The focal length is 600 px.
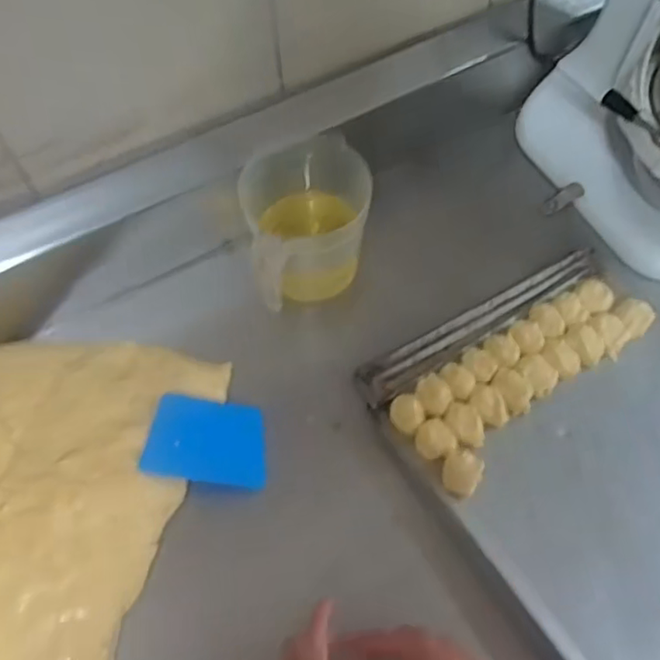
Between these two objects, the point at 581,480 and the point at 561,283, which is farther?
the point at 561,283

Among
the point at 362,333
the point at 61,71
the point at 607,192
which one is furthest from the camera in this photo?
the point at 362,333

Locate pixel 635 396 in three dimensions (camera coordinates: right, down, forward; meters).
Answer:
(0.325, 0.071, 0.637)

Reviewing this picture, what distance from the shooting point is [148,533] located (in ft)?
1.92

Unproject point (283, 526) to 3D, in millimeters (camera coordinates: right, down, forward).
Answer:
(-49, 203, 620)

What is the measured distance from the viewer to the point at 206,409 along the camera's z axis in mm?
654

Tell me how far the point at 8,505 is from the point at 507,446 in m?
0.49

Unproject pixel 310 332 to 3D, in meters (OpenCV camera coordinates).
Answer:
(-0.028, 0.004, 0.878)

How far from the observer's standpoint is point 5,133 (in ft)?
1.84

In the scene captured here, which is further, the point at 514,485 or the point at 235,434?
the point at 235,434

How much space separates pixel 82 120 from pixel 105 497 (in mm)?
373

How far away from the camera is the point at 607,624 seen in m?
0.54

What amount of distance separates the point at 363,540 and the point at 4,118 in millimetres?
536

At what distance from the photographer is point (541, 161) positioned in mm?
854

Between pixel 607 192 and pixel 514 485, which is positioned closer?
pixel 514 485

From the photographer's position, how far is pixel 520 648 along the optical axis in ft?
1.83

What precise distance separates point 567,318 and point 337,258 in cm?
26.9

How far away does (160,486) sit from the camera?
601 millimetres

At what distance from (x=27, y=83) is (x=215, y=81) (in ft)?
0.61

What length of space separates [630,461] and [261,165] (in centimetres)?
52.1

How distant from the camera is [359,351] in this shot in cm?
93.2

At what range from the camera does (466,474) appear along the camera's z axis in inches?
22.97

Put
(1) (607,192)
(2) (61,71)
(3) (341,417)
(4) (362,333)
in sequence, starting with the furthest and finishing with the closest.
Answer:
(4) (362,333), (1) (607,192), (3) (341,417), (2) (61,71)
